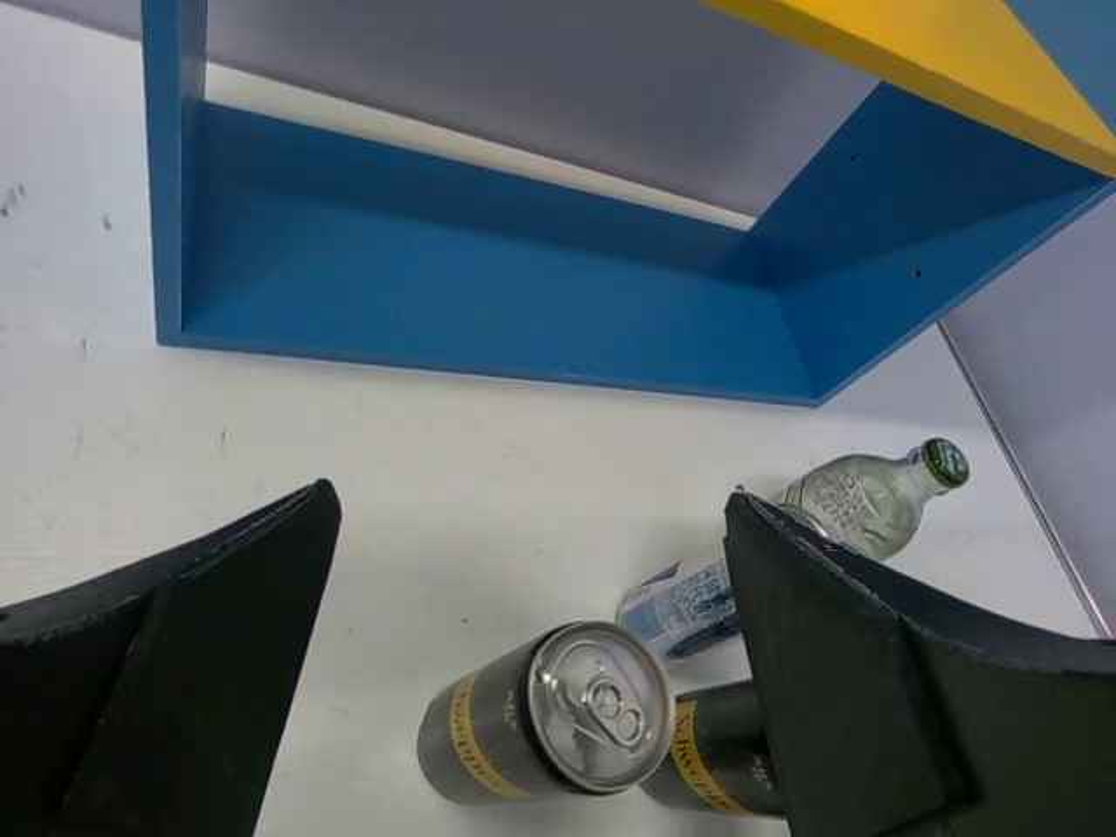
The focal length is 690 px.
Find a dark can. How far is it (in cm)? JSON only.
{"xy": [571, 714], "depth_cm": 22.2}
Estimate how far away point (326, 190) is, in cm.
47.0
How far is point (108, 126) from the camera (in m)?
0.430
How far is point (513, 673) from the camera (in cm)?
23.4
